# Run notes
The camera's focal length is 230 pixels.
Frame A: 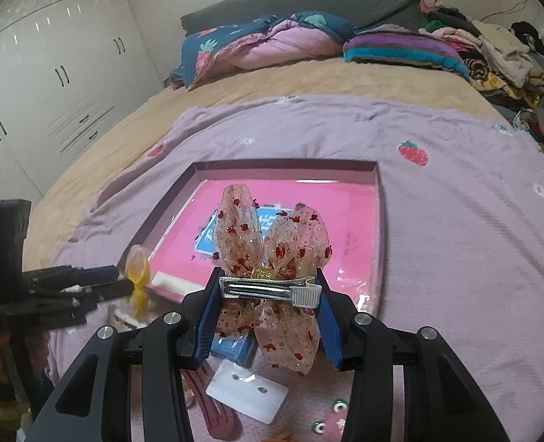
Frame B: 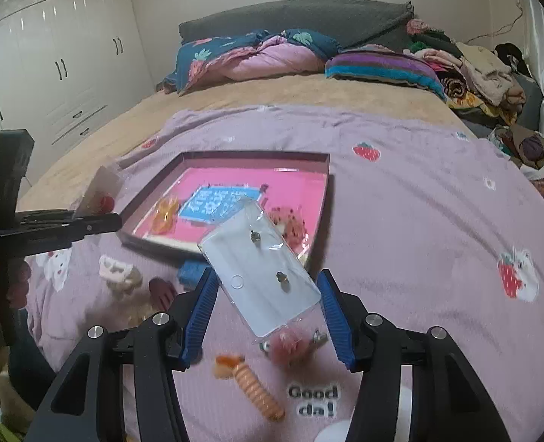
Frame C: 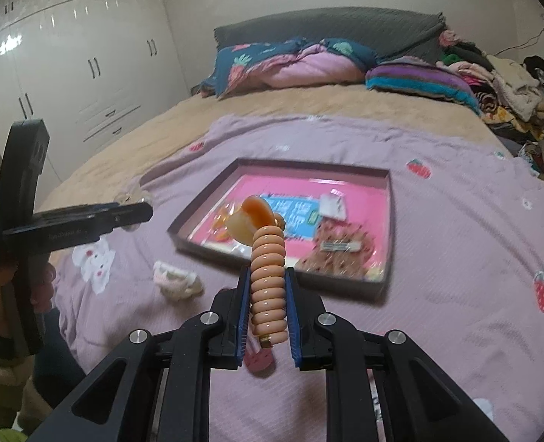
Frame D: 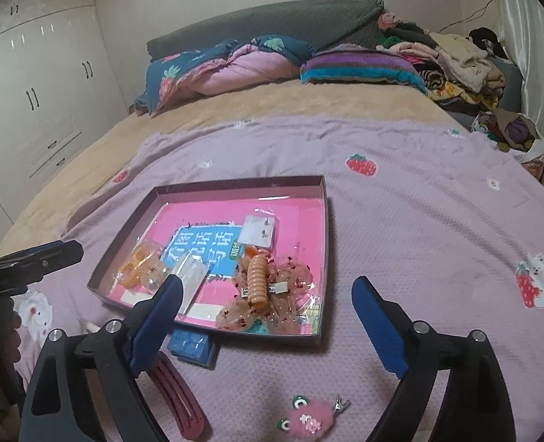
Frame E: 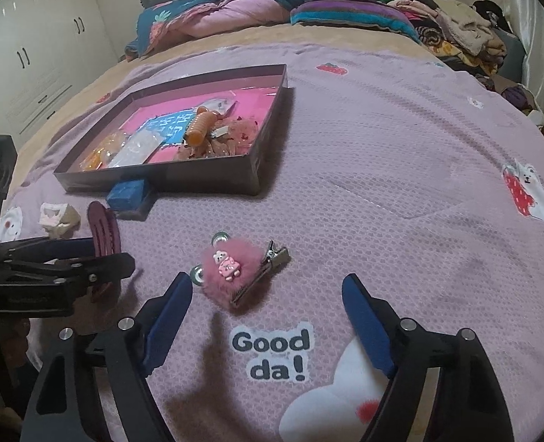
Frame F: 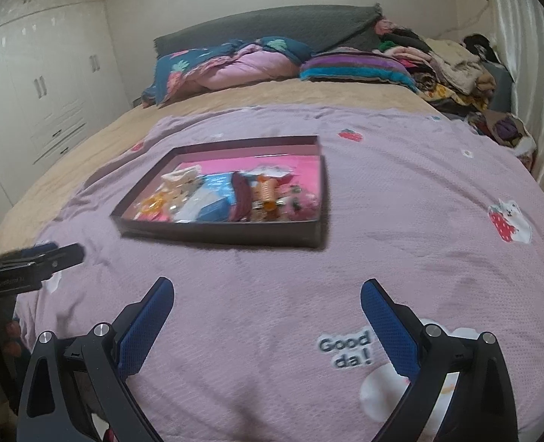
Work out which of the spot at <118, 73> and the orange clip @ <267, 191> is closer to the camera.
the orange clip @ <267, 191>
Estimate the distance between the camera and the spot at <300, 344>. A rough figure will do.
7 in
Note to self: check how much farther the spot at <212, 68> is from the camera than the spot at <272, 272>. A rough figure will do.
34 in
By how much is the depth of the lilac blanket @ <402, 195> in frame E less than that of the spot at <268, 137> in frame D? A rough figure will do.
14 in
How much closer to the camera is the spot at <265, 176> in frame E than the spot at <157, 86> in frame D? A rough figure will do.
34 in
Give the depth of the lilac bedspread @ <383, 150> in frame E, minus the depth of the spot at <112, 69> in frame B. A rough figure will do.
-58 in
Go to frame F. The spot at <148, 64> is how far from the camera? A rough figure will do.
76 in
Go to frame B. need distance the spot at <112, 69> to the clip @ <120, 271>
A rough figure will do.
106 in
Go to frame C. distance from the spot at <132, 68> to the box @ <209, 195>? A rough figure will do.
97 in
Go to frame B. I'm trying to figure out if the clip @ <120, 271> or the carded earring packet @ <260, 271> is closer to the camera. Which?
the carded earring packet
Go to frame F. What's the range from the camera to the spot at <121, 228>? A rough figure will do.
12 in
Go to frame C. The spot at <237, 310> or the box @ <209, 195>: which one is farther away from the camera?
the box @ <209, 195>
